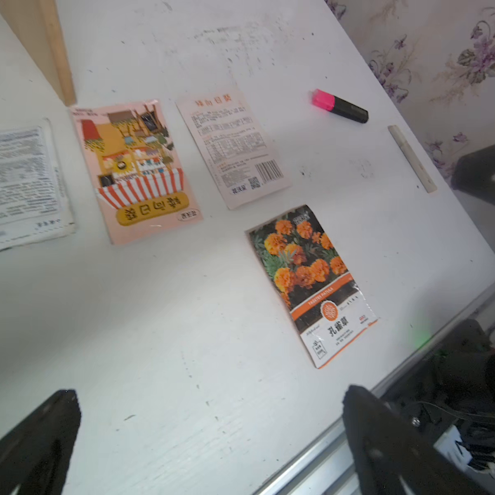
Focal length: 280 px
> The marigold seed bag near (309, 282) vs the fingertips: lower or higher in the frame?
higher
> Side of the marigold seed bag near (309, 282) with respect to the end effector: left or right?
right
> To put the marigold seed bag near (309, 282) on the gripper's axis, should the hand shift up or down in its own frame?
down
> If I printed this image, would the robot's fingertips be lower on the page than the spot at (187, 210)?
yes
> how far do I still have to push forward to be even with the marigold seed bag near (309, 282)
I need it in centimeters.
24.0cm
